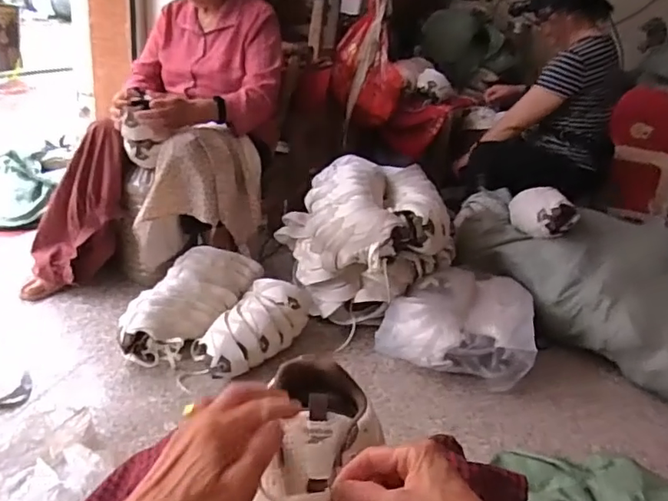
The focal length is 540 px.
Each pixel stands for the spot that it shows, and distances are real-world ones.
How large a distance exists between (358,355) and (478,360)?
287 millimetres

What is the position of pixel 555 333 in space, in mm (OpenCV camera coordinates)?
(568, 212, 1384)

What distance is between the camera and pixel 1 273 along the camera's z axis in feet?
5.42

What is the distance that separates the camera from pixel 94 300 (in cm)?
139.7

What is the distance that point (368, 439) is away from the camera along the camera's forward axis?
461 millimetres

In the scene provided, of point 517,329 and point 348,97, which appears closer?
point 517,329

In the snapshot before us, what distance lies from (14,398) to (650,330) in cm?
145.6

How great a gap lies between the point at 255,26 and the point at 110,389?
99.7 centimetres

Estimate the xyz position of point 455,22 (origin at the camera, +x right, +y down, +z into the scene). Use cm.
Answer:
(52.4, -98.0, 232.3)

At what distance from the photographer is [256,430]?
1.192 feet

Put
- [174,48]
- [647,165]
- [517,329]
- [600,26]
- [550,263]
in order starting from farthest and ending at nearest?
[647,165] > [600,26] > [174,48] > [550,263] > [517,329]

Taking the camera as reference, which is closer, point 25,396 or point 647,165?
point 25,396

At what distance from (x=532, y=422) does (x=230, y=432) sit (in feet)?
3.26

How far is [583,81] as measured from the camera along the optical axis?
1.68 m

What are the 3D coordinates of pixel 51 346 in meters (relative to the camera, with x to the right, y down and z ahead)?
(-0.640, 0.217, 1.225)

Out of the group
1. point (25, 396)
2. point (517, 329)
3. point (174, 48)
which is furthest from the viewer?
point (174, 48)

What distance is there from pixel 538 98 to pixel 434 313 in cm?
93.1

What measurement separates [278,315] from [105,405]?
40.0 cm

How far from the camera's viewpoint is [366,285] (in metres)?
1.34

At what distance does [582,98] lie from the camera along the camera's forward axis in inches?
67.09

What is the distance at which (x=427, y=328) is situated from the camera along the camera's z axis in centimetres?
123.1

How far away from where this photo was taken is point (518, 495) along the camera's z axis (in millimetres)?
480

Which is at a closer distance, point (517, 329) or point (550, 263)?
point (517, 329)
